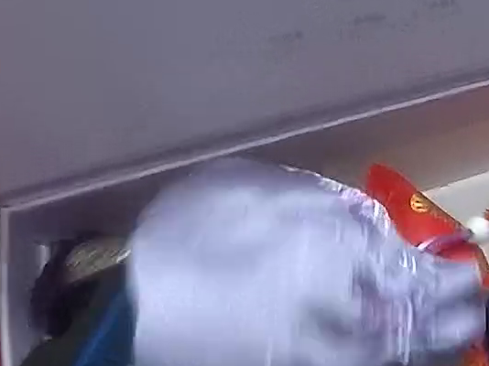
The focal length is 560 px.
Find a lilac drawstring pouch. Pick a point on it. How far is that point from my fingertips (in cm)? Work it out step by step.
Where the fingertips would meet: pixel (304, 282), depth ≈ 13.1 cm
Lilac drawstring pouch: pixel (280, 295), depth ≈ 10.0 cm
Ahead = object depth - fingertip depth = 10.0 - 13.1 = -3.1 cm
Right of the fingertips ≈ -0.4 cm
Down from the fingertips ≈ -0.6 cm
Straight-line distance = √(ahead² + right² + down²) = √((-3.1)² + (-0.4)² + (-0.6)²) = 3.2 cm
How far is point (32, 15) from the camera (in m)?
0.115
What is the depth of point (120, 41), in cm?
12.4
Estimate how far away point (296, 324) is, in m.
0.098
